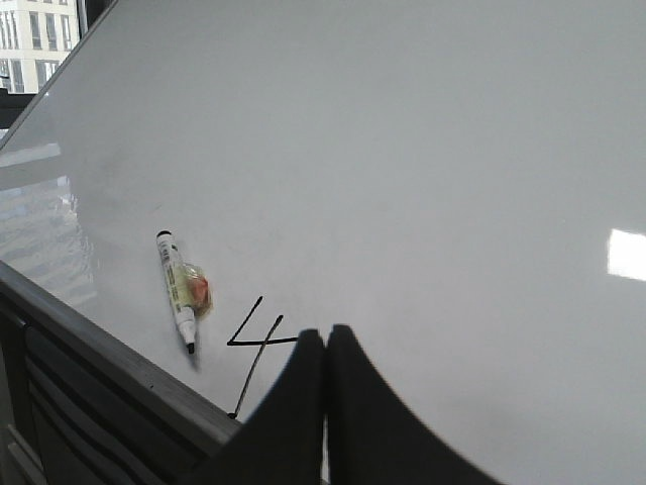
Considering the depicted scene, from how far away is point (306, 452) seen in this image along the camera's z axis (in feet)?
0.220

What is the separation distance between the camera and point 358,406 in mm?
80

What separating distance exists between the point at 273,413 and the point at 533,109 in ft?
1.110

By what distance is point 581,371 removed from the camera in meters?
0.267

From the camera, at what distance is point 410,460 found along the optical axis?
65mm

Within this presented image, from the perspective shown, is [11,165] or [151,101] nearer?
[151,101]

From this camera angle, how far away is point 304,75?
1.633 ft

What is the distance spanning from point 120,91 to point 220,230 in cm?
32.9

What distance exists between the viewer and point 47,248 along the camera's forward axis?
1.941ft

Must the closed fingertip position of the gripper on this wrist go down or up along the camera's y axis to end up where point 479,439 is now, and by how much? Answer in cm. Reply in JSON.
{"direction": "down", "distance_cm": 8.2}

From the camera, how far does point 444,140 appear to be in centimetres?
38.3

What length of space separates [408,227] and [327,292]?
0.078 metres

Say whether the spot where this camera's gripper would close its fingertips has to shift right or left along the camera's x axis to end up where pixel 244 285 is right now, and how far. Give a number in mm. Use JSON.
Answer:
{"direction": "left", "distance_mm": 70}

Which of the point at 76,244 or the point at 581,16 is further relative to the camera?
the point at 76,244

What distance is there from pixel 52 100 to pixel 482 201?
69.6 centimetres

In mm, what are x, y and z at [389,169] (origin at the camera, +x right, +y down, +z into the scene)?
(50, -51, 399)

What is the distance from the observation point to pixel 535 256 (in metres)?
0.310

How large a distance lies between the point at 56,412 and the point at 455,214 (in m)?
0.462

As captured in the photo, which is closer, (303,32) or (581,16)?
(581,16)

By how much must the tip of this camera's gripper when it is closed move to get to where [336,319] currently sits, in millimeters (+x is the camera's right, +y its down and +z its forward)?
(6, 32, 242)

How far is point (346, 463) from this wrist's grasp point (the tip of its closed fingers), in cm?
4.7

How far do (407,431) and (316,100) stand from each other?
43.1 cm

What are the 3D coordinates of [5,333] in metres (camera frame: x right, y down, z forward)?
(-0.382, 0.121, 0.593)

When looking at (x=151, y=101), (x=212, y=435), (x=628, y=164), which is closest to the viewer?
(x=628, y=164)

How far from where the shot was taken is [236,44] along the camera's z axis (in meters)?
0.578

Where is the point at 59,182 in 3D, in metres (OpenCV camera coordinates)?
(-0.349, -0.065, 0.650)

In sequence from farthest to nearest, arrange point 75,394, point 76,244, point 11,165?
1. point 11,165
2. point 76,244
3. point 75,394
